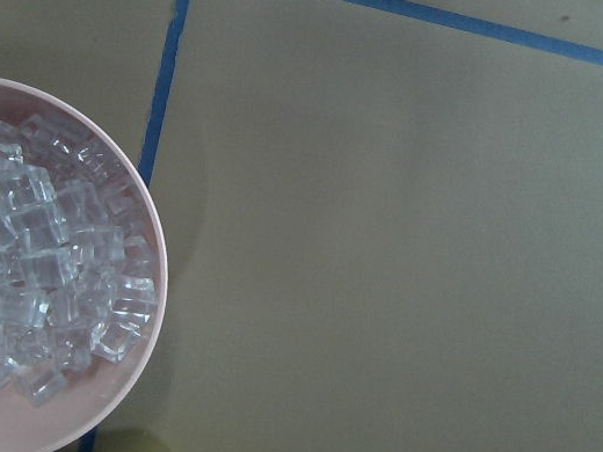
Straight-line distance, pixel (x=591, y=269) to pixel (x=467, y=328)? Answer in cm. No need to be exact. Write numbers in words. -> ten centimetres
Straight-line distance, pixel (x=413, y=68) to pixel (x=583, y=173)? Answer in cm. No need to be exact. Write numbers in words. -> fourteen centimetres
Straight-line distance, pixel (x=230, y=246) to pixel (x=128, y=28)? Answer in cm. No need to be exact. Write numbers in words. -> sixteen centimetres
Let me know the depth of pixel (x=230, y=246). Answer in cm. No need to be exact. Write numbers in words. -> thirty-seven centimetres
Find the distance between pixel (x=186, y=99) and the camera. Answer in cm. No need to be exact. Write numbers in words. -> thirty-six centimetres
